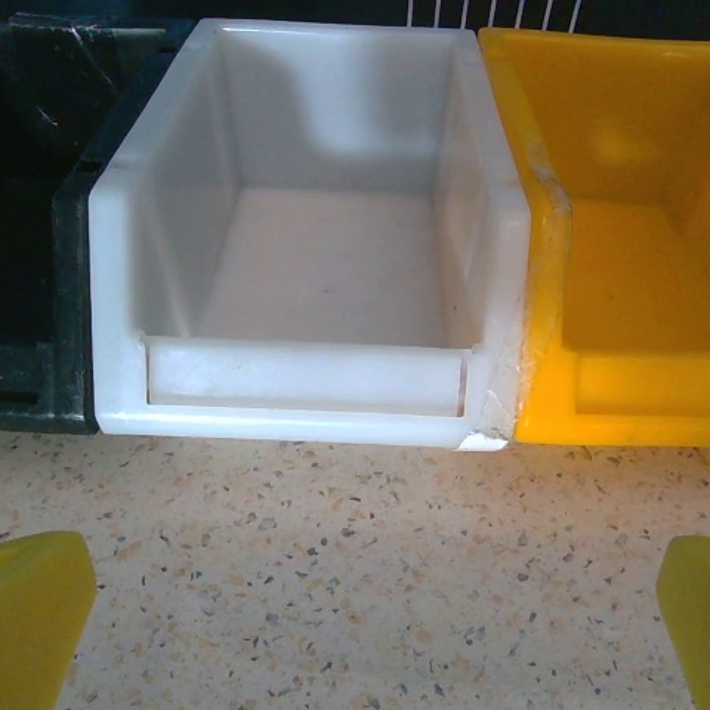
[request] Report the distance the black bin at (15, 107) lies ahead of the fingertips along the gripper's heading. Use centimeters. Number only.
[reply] 22.2
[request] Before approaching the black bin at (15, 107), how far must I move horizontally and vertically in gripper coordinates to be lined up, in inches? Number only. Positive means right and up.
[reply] -6.7, 2.1
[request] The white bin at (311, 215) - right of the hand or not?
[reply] Nope
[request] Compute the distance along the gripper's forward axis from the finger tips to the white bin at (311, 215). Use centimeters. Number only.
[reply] 22.1
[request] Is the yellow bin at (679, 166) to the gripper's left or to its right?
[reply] right
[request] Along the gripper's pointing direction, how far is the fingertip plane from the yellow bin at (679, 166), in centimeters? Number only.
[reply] 22.5
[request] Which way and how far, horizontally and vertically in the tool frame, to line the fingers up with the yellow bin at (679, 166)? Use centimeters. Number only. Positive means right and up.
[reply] 14.8, 2.8
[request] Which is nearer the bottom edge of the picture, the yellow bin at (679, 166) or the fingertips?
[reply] The fingertips
